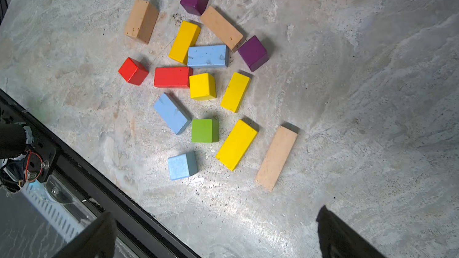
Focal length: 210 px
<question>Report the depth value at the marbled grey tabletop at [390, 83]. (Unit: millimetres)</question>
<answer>250 millimetres</answer>
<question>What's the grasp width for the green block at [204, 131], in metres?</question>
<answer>0.038 metres</answer>
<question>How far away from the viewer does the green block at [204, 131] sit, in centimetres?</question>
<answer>28.7 centimetres</answer>
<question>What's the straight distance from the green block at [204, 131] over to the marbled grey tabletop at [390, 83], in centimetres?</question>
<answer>23.6 centimetres</answer>
